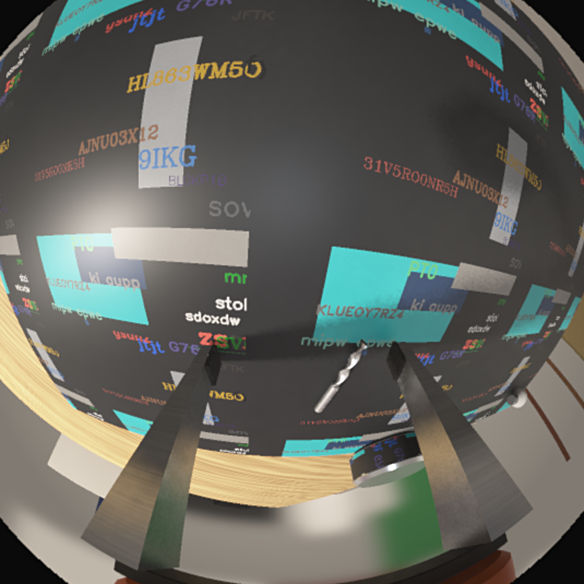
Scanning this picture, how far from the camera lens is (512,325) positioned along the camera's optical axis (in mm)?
117

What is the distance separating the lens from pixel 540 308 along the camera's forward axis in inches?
4.46

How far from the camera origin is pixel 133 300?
91 mm

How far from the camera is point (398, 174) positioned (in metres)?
0.07

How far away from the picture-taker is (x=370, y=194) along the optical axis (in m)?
0.07

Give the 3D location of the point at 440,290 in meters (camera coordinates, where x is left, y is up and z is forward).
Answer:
(-0.072, 0.000, 0.096)

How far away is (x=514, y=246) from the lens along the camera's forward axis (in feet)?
0.28

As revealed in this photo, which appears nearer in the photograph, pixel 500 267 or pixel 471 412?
pixel 500 267

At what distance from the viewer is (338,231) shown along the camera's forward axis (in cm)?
8.1

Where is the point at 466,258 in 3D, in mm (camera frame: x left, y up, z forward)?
(-85, 16, 88)

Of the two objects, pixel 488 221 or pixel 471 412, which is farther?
pixel 471 412

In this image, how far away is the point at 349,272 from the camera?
0.09 meters

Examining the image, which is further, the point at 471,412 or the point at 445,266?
the point at 471,412

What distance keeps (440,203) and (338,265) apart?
0.168 feet

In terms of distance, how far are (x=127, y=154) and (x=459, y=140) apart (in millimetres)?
131

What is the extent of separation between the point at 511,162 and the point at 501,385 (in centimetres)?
23.4

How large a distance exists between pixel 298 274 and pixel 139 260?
2.65 inches
